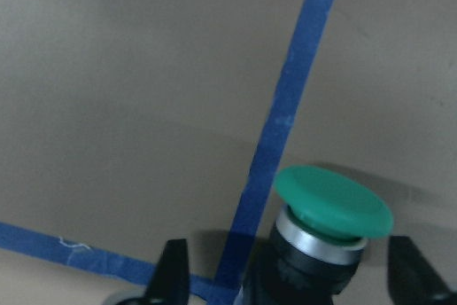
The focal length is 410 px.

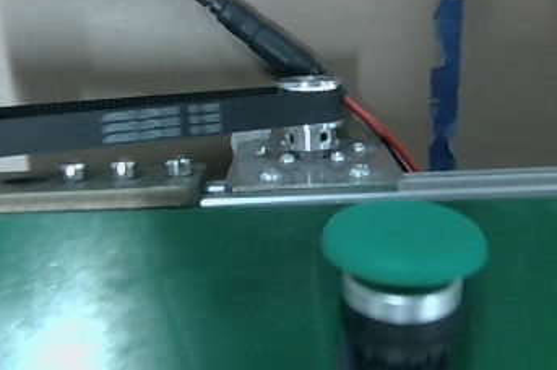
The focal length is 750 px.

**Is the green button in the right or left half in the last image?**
right

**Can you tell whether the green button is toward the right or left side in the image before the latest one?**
right

